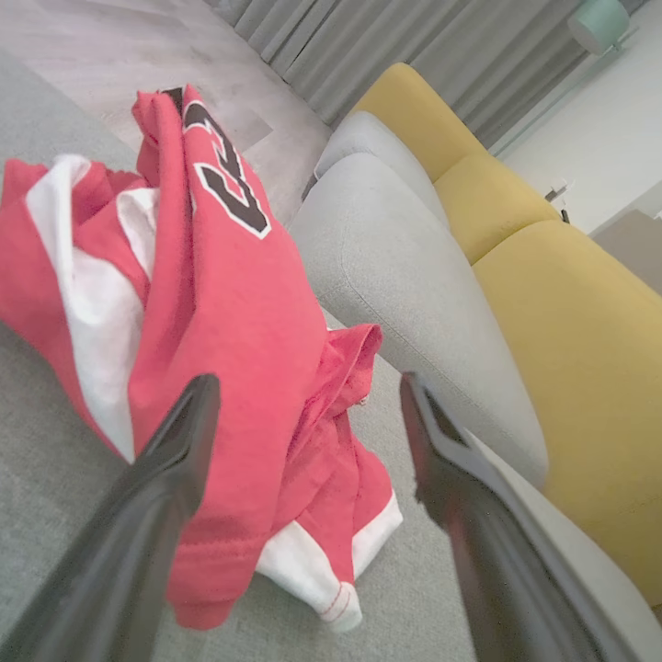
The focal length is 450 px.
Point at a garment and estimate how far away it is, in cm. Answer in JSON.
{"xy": [133, 268], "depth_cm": 16.3}
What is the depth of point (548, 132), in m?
2.66
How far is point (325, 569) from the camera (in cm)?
17.9
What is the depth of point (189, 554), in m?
0.13
